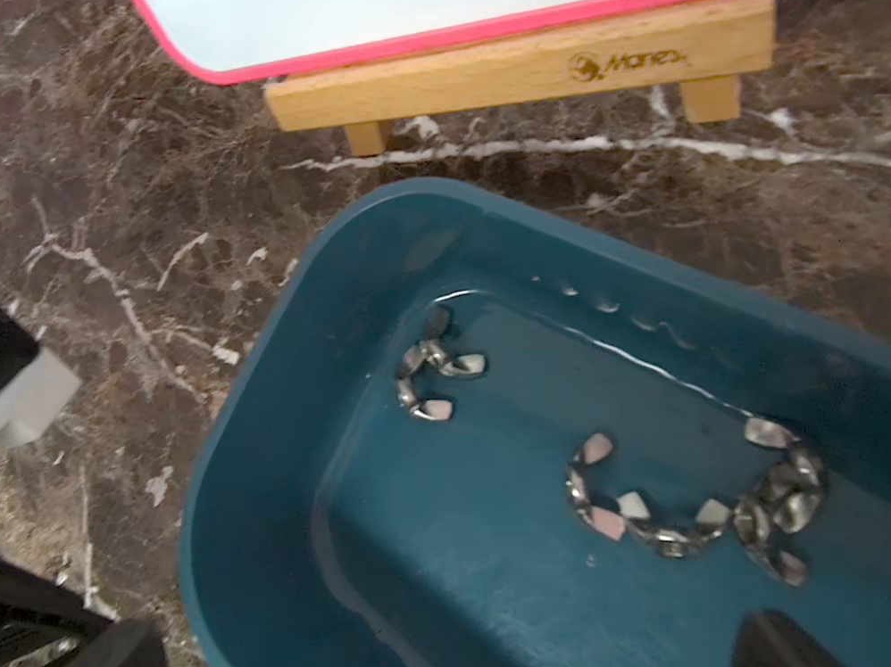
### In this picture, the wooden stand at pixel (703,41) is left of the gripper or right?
Pretty sure it's right.

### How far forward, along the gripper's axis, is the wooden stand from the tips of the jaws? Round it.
The wooden stand is 5 inches ahead.

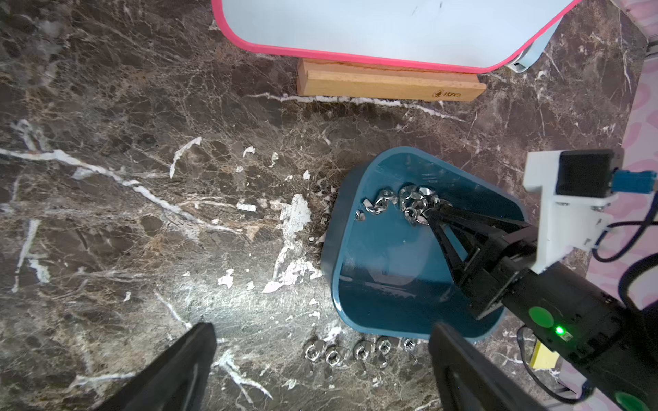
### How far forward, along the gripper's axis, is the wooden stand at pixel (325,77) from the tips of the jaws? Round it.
The wooden stand is 5 inches ahead.

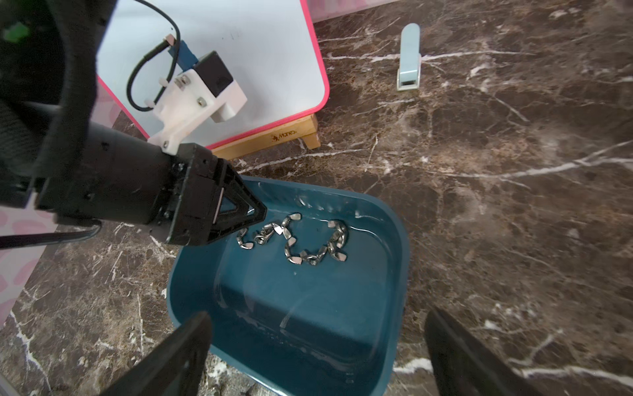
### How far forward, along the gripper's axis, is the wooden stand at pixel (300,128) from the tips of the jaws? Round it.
The wooden stand is 9 inches ahead.

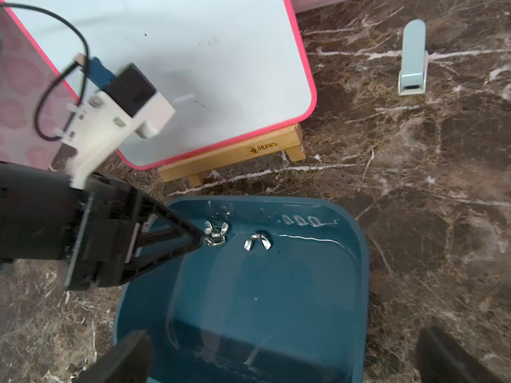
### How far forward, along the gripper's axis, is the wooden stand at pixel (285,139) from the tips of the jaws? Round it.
The wooden stand is 9 inches ahead.

